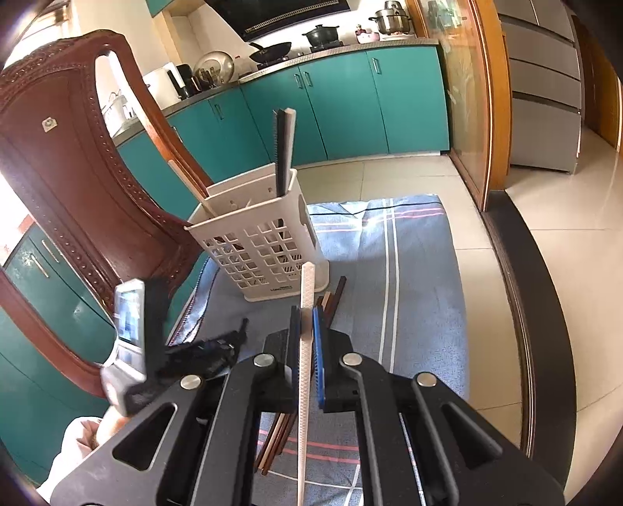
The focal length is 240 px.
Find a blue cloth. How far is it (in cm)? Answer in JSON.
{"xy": [392, 248], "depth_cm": 32.4}
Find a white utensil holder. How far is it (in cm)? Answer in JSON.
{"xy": [263, 253], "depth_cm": 28.7}
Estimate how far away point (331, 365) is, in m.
0.077
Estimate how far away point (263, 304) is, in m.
0.346
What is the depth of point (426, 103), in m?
1.070
